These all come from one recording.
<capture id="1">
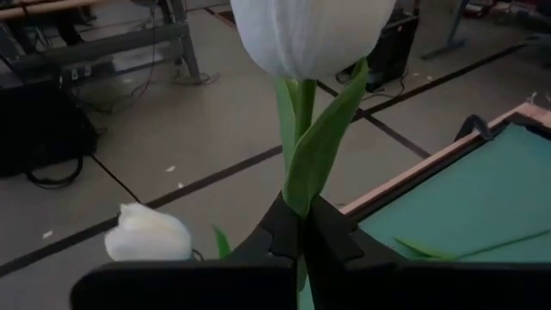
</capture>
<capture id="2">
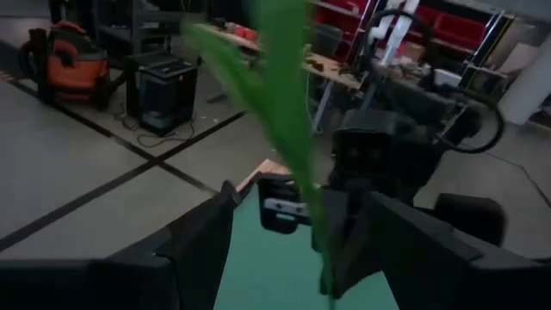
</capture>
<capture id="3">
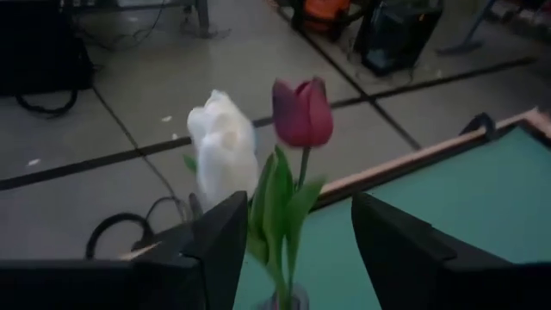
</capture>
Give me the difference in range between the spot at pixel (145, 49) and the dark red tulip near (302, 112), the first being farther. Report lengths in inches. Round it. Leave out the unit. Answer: 86
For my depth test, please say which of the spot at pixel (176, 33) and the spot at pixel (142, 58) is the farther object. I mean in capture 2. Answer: spot at pixel (176, 33)
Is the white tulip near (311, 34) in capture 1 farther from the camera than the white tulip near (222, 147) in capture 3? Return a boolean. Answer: False
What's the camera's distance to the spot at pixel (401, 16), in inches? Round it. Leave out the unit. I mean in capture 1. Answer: 94
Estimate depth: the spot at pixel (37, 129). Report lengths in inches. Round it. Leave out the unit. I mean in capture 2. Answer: 85
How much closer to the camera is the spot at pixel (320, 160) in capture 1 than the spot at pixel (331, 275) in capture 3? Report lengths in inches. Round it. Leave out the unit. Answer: 13
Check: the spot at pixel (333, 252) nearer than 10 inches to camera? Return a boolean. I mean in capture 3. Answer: False
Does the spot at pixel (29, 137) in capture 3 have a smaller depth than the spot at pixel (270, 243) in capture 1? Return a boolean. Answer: False
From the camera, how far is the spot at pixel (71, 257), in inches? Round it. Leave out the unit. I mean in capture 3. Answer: 48
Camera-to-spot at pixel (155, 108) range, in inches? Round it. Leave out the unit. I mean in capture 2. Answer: 97
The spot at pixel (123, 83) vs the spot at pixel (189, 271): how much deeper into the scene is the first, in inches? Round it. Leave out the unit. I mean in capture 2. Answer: 103
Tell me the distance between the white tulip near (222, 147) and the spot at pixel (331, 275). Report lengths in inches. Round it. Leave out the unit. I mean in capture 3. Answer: 14
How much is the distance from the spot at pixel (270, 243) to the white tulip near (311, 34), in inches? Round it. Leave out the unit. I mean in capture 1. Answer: 2
